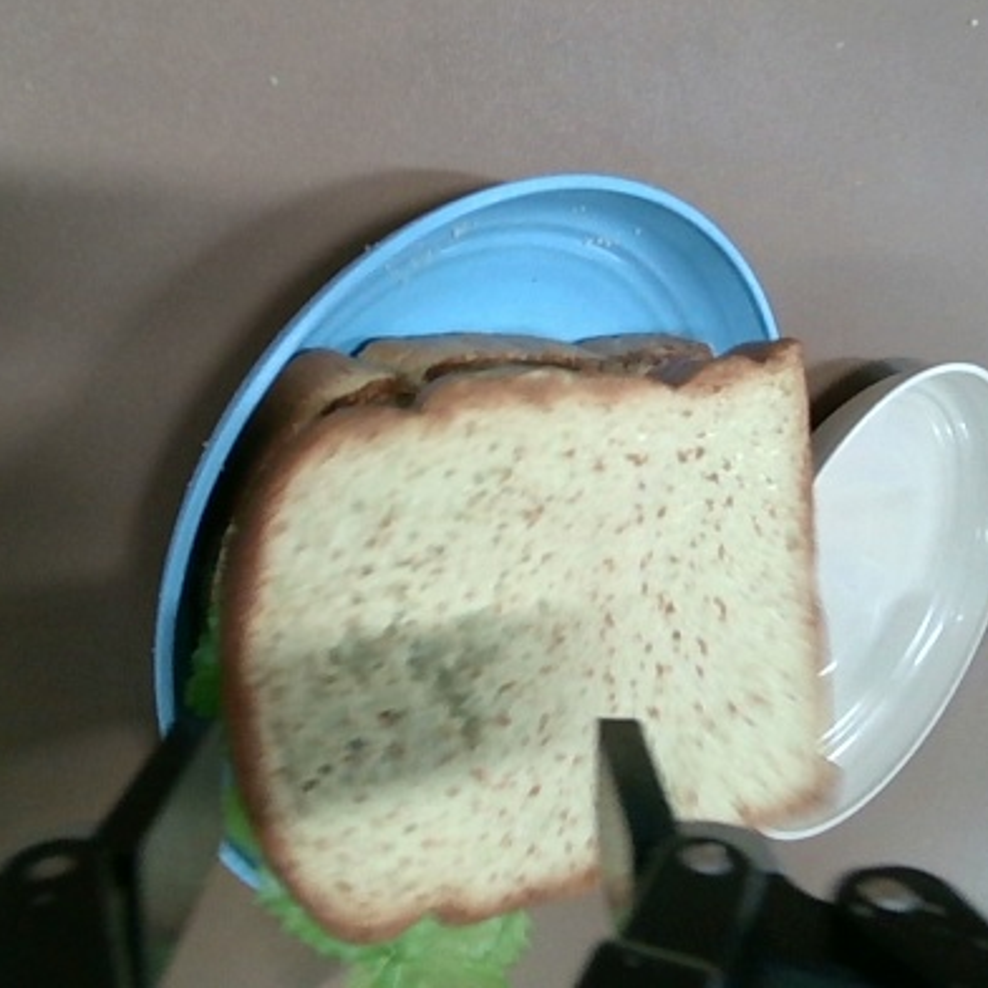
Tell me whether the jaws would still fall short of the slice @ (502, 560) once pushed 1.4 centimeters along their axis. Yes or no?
yes
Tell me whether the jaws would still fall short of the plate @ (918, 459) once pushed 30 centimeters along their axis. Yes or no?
no
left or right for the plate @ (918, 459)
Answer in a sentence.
To center on the plate @ (918, 459), the arm must translate right.
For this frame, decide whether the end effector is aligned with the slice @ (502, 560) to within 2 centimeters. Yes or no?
no
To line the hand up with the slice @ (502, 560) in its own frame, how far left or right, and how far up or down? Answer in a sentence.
To line the gripper up with the slice @ (502, 560) in its own frame, it should move 1.7 centimeters to the right and 2.6 centimeters up.
